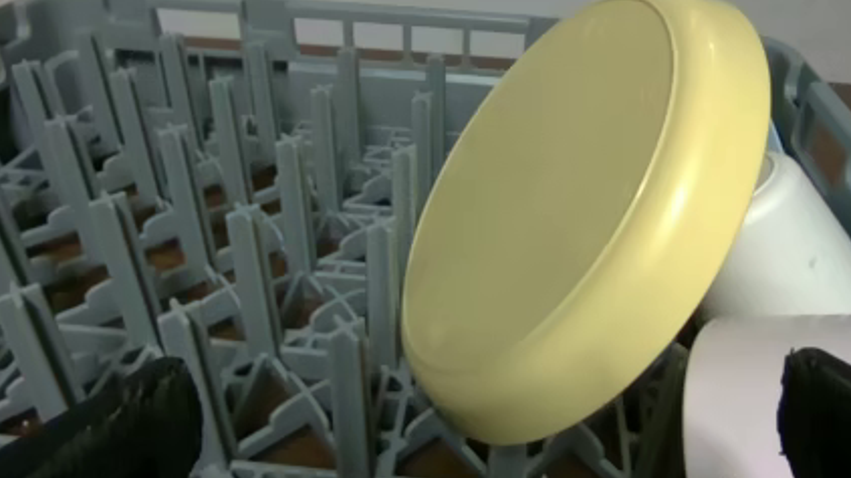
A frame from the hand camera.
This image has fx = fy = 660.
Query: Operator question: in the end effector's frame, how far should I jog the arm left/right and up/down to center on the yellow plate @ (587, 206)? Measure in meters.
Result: 0.032 to the right, 0.026 down
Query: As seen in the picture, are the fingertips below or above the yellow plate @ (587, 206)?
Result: below
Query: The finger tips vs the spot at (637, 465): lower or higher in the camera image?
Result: higher
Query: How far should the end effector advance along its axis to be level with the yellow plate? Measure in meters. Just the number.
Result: 0.096
